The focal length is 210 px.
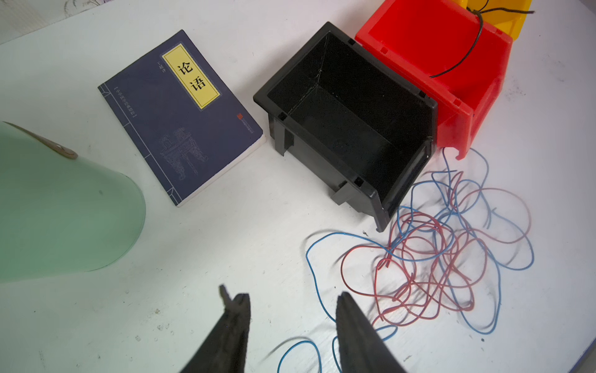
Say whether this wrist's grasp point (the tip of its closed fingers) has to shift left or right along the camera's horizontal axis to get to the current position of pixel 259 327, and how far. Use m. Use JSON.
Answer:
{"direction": "left", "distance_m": 0.036}

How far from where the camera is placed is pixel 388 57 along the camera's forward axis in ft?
0.715

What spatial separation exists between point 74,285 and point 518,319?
48.5 centimetres

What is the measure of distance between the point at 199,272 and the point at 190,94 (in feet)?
0.662

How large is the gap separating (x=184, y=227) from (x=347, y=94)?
0.249 m

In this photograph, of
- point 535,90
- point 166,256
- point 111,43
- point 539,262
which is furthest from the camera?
point 535,90

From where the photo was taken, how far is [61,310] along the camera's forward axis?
210mm

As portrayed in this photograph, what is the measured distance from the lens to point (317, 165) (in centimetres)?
23.6

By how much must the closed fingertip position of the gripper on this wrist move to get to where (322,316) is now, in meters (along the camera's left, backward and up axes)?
(-0.031, -0.130, -0.083)

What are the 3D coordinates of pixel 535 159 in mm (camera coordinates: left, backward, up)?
(-336, -290, 31)

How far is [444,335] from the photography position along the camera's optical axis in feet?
0.750

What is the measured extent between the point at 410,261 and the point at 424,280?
0.077ft

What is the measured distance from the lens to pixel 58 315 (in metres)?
0.209

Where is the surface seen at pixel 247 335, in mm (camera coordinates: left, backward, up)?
(20, -92, -63)

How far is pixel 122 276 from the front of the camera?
8.69 inches

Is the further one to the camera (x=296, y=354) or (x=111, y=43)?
(x=111, y=43)

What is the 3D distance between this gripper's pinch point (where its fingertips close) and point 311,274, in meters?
0.147

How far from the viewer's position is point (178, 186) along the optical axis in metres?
0.240

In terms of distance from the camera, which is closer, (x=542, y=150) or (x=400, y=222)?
(x=400, y=222)

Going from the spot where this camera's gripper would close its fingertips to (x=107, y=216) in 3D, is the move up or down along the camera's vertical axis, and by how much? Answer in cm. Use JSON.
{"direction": "up", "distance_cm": 2.5}

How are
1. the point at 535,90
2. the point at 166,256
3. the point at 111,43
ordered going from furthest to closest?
the point at 535,90
the point at 111,43
the point at 166,256

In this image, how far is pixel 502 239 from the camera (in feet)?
0.849

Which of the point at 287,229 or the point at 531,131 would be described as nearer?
the point at 287,229

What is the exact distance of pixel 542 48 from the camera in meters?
0.341

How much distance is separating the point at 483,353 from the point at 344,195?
0.223 metres

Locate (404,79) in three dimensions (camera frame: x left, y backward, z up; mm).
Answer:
(-112, -211, 98)

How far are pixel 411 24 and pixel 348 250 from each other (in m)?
0.305
